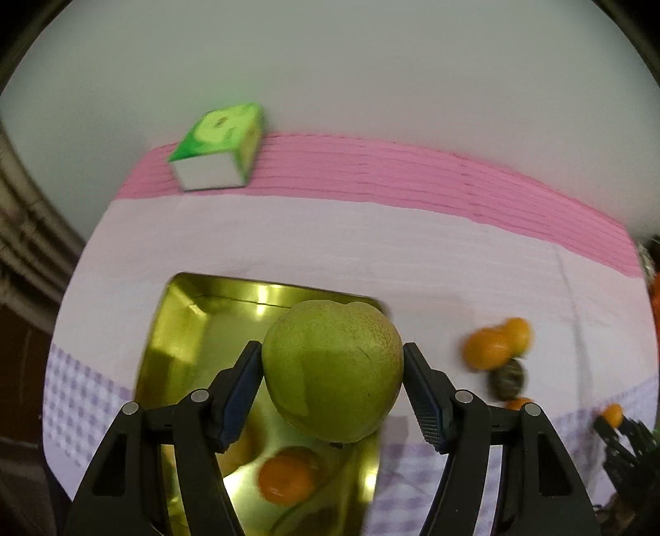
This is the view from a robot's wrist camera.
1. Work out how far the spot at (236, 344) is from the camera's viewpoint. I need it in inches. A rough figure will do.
8 inches
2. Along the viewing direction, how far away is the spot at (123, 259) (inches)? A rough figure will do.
9 inches
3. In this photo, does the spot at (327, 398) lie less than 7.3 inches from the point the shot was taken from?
yes
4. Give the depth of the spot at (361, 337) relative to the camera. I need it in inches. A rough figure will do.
4 inches
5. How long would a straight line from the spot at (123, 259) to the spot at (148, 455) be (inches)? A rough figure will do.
11 inches
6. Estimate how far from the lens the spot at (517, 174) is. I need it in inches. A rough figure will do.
13 inches
